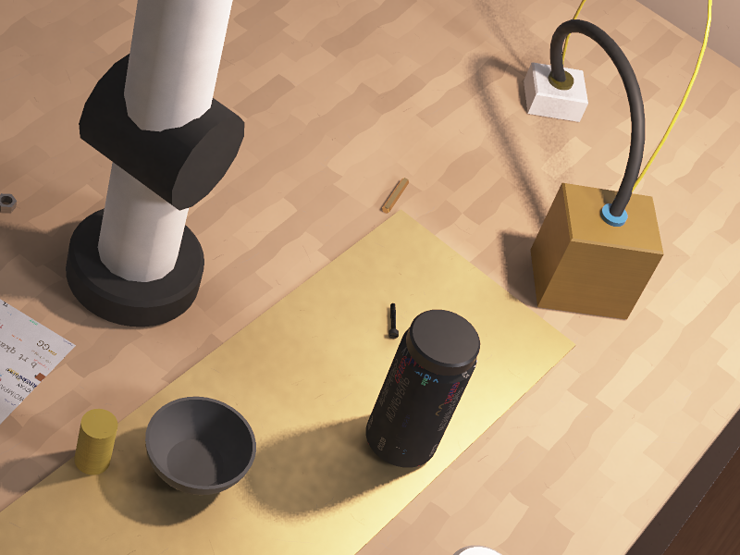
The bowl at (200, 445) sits 4 ft from the camera.
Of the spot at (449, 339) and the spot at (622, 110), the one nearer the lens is the spot at (449, 339).
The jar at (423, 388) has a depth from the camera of 4 ft.
